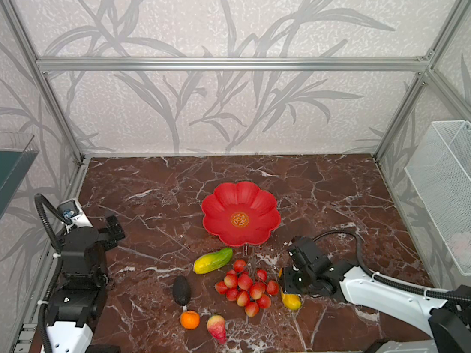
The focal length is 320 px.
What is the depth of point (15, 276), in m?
0.901
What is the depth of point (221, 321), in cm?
81.5
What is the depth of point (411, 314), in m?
0.501
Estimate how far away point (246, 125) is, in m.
1.177
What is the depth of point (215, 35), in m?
0.921
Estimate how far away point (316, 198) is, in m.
1.119
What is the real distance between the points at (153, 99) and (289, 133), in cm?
52.2
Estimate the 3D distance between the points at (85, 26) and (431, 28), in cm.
99.1
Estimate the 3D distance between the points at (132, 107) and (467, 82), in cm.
100.6
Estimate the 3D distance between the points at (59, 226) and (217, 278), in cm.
56.9
